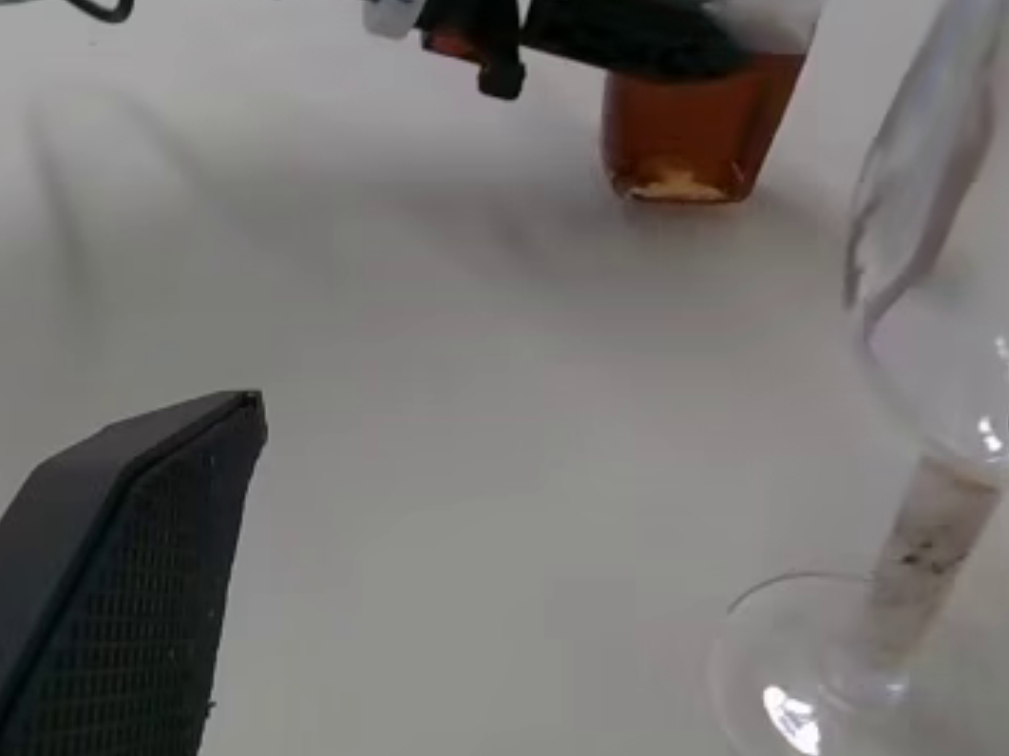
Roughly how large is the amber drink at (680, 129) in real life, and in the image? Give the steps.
Actual size ≈ 6.1 cm
Edge pixels: (602, 129), (776, 129)
Size in the image = 776 - 602 = 174 px
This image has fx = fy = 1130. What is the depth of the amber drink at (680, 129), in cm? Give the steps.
Depth = focal length · actual size / size in the image = 1130 · 6.1 / 174 = 39.6 cm
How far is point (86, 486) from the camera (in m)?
0.07
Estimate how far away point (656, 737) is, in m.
0.24
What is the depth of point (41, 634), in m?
0.06
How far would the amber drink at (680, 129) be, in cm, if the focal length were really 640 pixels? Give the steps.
Depth = focal length · actual size / size in the image = 640 · 6.1 / 174 = 22.4 cm
